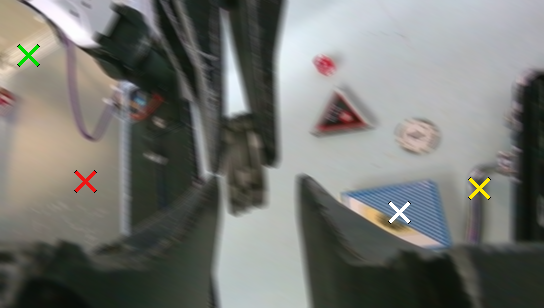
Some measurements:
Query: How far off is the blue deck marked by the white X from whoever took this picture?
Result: ~0.345 m
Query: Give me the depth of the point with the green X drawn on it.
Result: ~0.788 m
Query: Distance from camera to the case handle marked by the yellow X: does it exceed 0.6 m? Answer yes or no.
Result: No
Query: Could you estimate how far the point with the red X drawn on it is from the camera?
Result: ~0.554 m
